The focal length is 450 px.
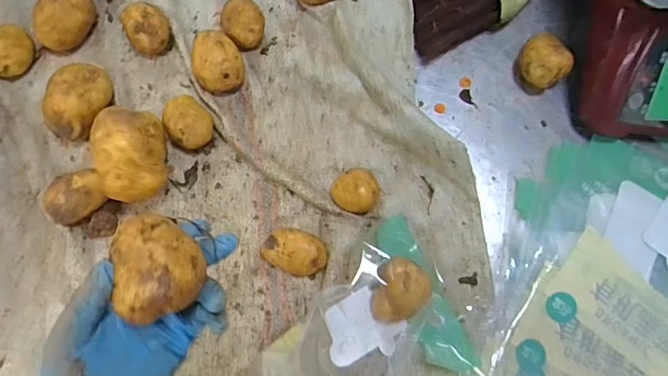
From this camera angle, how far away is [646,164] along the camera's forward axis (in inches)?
19.37

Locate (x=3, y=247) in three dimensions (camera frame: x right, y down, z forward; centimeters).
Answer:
(-35.7, 6.4, 48.2)

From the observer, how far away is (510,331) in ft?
1.52

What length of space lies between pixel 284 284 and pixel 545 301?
0.910 feet

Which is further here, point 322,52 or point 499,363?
point 322,52

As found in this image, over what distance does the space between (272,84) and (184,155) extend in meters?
0.13

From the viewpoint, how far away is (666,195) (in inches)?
18.84

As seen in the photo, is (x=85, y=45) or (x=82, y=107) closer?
(x=82, y=107)

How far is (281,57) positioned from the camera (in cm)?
52.3

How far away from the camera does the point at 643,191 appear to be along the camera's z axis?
0.48 metres

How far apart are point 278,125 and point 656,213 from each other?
1.387 feet

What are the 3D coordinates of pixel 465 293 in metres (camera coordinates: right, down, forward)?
(0.140, 0.112, 0.476)

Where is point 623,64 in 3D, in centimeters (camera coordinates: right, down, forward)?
(29.7, -12.7, 45.8)

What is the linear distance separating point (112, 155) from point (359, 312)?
0.969 feet

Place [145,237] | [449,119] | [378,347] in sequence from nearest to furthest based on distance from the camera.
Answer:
[145,237] → [378,347] → [449,119]

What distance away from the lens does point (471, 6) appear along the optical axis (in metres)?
0.51

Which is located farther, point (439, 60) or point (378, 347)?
point (439, 60)

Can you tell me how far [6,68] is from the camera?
49.9 centimetres

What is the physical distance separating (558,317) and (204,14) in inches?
20.71

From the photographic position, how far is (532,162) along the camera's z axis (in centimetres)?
50.2

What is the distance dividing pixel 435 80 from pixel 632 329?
33.8 centimetres

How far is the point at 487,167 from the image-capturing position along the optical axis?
1.662ft

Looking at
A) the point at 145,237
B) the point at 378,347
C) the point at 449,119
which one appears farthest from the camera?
the point at 449,119
